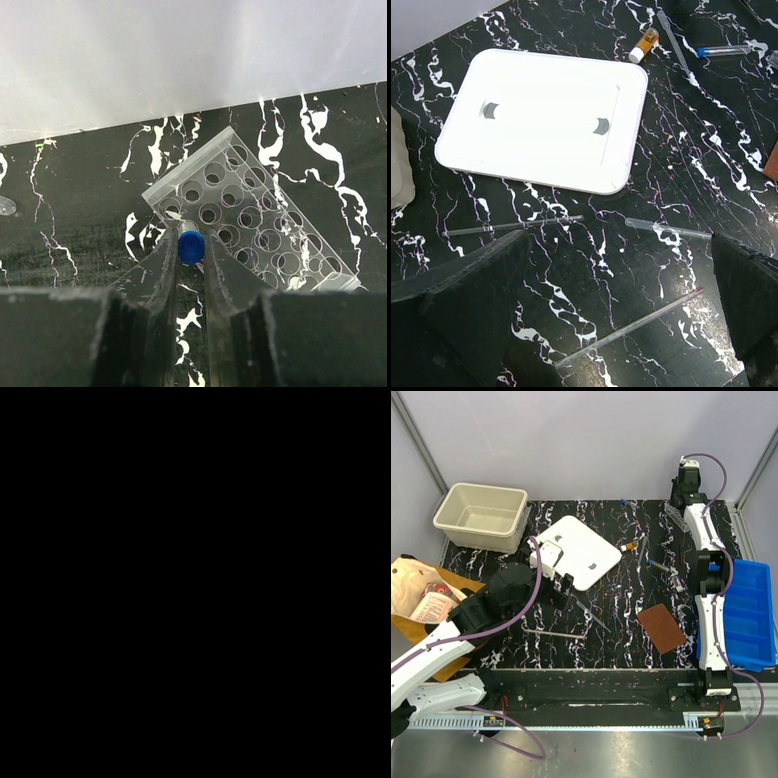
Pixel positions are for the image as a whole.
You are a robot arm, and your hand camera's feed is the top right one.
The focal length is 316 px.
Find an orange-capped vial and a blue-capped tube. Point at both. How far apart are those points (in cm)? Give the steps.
Orange-capped vial: pixel (642, 44), depth ~ 50.8 cm
Blue-capped tube: pixel (722, 50), depth ~ 50.7 cm
Gap in the image plane ~ 13.0 cm
Depth gap = 50.8 - 50.7 = 0.1 cm
Straight-line distance = sqrt(gap in the image plane**2 + depth gap**2) = sqrt(13.0**2 + 0.1**2) = 13.0 cm
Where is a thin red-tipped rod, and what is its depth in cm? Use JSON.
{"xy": [630, 327], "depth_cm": 38.4}
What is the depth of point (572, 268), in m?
0.41
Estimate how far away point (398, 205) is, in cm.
44.8
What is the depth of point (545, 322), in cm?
39.3
